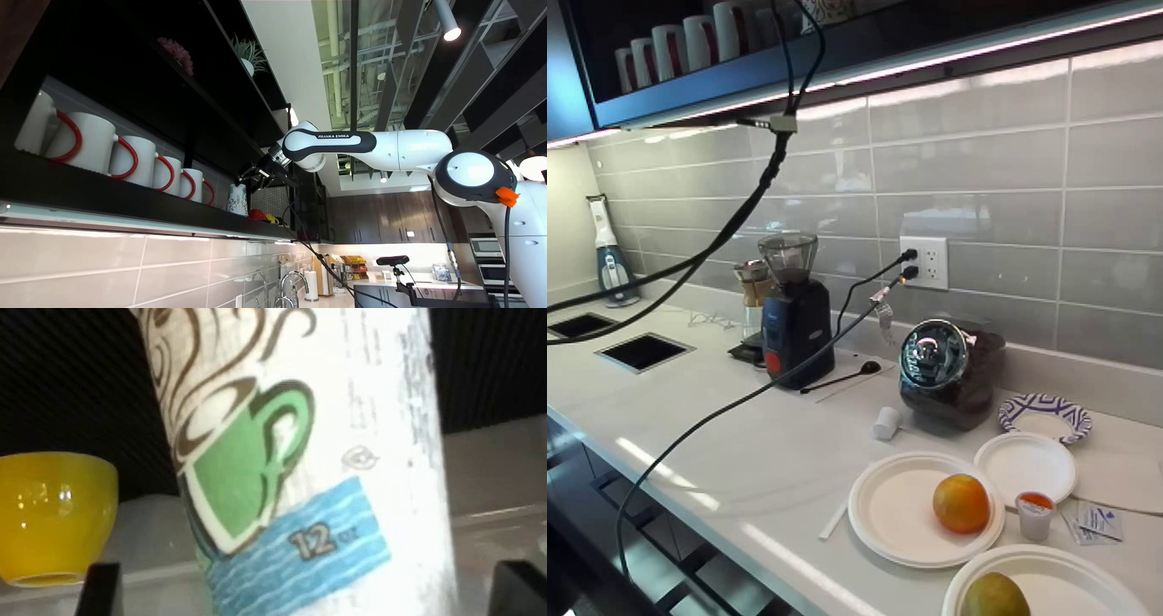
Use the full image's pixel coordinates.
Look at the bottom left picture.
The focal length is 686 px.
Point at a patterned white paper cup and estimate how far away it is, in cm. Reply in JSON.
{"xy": [307, 442], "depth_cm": 15.6}
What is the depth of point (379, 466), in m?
0.157
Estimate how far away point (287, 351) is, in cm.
15.7
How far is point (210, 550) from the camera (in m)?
0.174
